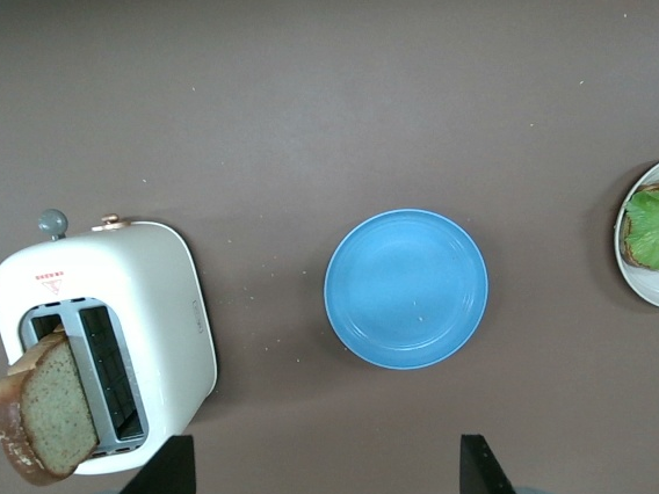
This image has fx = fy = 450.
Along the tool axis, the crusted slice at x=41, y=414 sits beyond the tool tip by 7 in.
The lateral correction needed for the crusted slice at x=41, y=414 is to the left.
